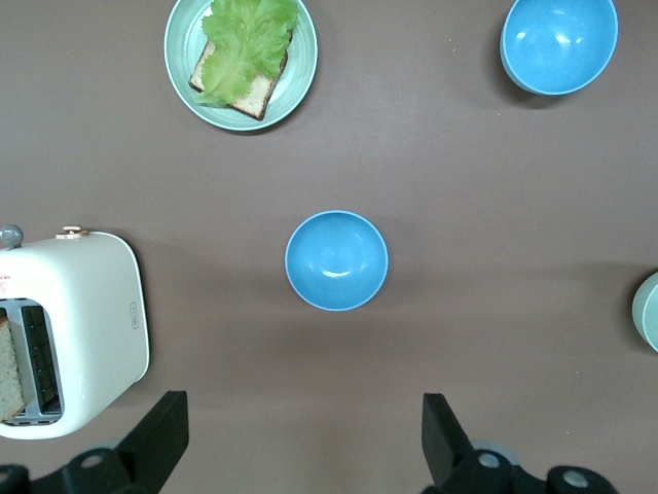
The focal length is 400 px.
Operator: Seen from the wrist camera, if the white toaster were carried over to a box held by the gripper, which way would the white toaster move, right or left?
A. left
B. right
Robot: B.
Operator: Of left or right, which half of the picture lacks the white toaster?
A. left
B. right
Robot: B.
